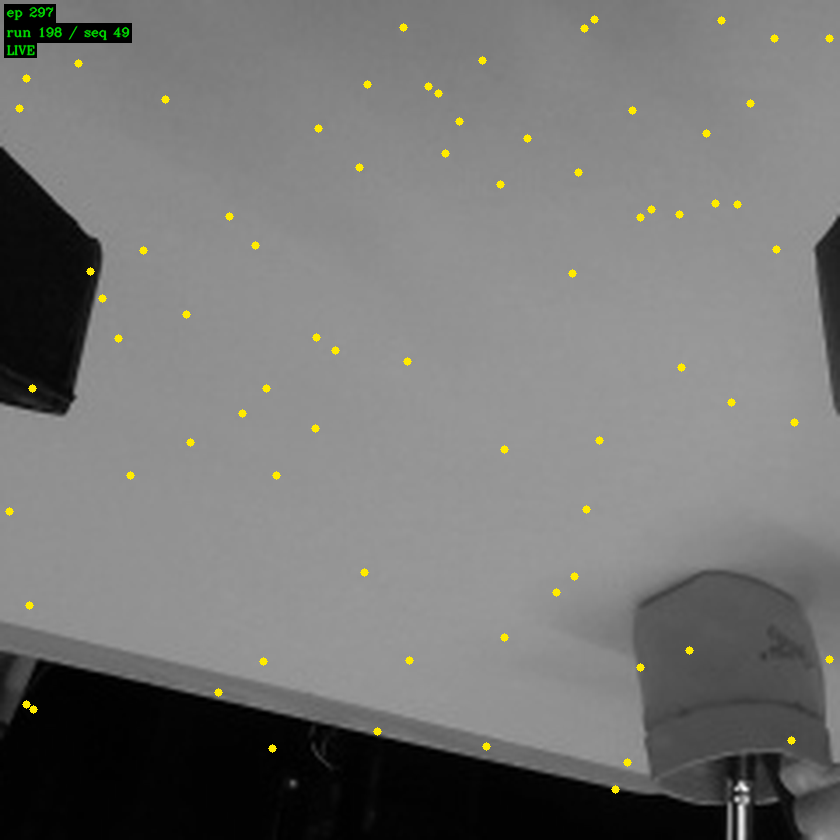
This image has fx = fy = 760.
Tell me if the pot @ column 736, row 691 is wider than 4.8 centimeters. yes
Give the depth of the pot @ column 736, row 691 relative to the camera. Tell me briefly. The range from the camera to the pot @ column 736, row 691 is 29.8 centimeters.
